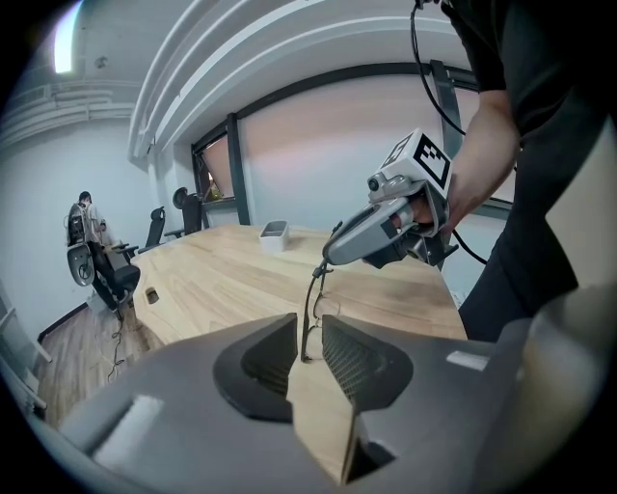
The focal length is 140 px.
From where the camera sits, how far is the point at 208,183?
1.78 metres

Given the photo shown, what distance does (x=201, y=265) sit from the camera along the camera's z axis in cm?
45.5

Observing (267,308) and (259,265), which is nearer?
(267,308)

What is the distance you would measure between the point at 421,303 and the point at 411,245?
0.17 m

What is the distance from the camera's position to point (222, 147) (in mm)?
1398

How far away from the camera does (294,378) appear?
149mm

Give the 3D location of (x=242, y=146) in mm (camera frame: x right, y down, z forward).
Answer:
(-652, -997, 1235)

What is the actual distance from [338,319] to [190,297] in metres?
0.38

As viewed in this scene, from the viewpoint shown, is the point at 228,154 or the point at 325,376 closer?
the point at 325,376

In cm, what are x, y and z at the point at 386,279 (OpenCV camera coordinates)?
(19.4, 8.6, 32.7)

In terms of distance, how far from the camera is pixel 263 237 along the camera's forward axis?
0.51m

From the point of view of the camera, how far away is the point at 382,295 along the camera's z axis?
0.28m

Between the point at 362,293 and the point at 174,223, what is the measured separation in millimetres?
2803

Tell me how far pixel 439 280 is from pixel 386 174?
31.8cm

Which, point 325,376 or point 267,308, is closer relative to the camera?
point 325,376

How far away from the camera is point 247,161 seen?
50.29 inches

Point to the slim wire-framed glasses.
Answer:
(307, 314)

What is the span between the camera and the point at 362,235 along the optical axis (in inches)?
5.45
